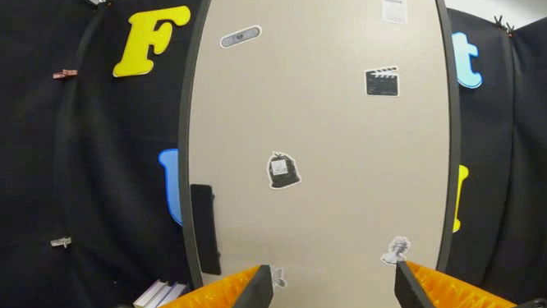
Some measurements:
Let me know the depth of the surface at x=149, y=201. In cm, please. Around 80.1 cm.
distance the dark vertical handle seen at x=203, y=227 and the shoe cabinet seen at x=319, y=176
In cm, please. Around 17.4 cm.
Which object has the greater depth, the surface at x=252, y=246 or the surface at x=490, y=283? The surface at x=490, y=283.
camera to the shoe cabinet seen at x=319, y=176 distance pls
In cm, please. Around 32.9 cm.
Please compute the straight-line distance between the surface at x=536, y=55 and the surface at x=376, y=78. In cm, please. Around 97.7 cm.
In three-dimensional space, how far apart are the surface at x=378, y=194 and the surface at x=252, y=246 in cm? Around 18.5 cm.
